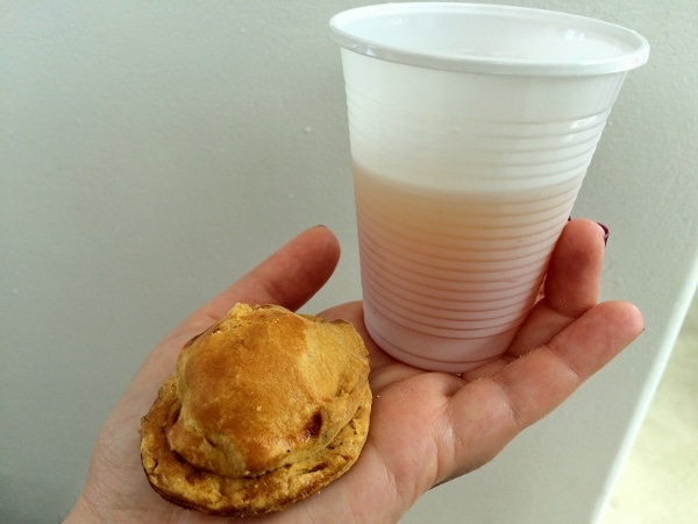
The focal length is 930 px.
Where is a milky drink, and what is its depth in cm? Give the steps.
Location: (469, 163)
Opposite edges: (420, 366), (504, 6)
Apparent size = √((504 - 420)² + (366 - 6)²) = 370 px
Physical size ≈ 8.3 cm
Distance = focal length · physical size / apparent size = 930 · 8.3 / 370 = 20.9 cm
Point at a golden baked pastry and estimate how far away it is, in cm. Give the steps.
Location: (257, 413)
Opposite edges: (150, 483), (362, 344)
Apparent size = √((362 - 150)² + (483 - 344)²) = 254 px
Physical size ≈ 5.4 cm
Distance = focal length · physical size / apparent size = 930 · 5.4 / 254 = 19.8 cm
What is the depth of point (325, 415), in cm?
20.1
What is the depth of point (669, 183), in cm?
25.4
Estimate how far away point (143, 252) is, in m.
0.284
